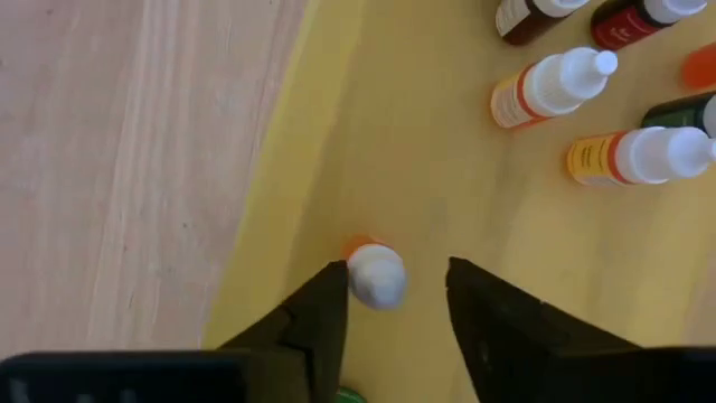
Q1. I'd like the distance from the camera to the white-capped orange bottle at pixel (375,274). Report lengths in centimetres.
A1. 10.2 cm

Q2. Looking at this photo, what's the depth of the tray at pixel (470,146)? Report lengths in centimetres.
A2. 14.1 cm

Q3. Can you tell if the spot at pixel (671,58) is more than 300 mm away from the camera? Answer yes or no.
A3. no

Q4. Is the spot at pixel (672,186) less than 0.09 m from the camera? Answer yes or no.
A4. no

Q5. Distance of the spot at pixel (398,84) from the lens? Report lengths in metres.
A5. 0.138 m

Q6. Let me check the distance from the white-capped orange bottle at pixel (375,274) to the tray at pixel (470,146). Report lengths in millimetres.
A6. 70 mm

